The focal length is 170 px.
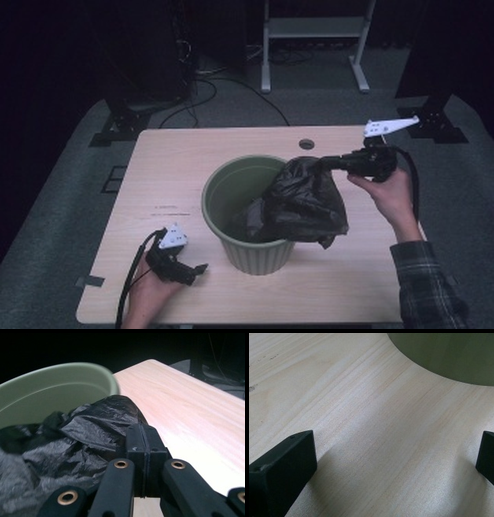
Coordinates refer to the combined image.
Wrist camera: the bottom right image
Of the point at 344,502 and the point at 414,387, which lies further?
the point at 414,387

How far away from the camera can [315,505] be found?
8.9 centimetres

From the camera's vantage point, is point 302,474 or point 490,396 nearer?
point 302,474

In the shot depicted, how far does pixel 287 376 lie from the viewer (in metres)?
0.132

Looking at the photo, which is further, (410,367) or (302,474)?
(410,367)

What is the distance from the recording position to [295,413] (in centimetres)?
11.6

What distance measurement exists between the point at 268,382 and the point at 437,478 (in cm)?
13.6

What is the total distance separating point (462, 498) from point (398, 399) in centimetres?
7.1

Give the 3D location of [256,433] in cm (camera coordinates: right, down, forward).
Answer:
(-7.4, 0.6, 11.1)

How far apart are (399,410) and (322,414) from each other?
0.171ft

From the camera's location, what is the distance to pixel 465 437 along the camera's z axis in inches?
4.00

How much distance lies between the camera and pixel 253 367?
0.138 meters

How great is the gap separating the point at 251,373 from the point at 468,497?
0.567ft

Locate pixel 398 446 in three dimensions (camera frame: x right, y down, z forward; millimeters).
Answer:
(16, 13, 102)

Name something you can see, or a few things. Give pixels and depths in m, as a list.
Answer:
- bin [472, 356]: 0.101 m

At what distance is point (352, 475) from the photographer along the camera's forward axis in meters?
0.095

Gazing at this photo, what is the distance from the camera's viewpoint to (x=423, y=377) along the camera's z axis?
12.5 cm

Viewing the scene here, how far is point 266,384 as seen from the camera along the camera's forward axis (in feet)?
0.424
